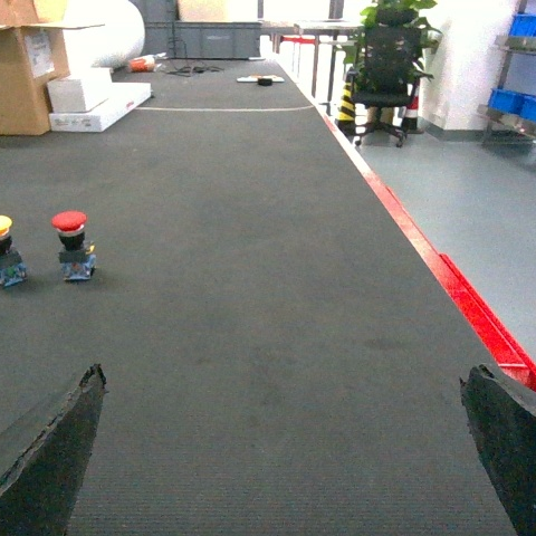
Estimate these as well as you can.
1. Project the fingertip-to-red edge strip vector onto the approach axis: how long is it in millimeters?
about 265 millimeters
2. Is the red edge strip left or right of the robot hand?
right
